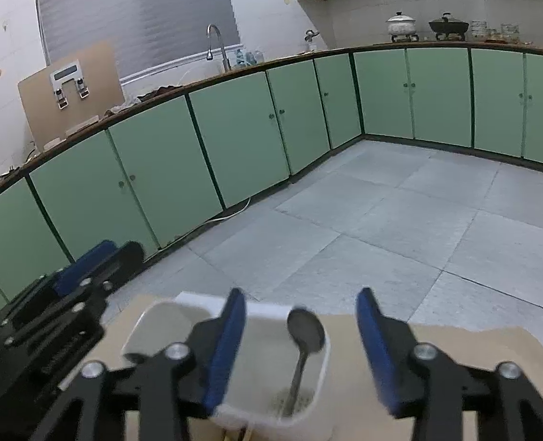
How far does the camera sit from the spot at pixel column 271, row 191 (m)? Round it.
1.9 m
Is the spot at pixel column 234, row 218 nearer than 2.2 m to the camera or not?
Yep
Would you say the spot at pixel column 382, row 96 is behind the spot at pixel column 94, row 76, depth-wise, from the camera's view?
Yep
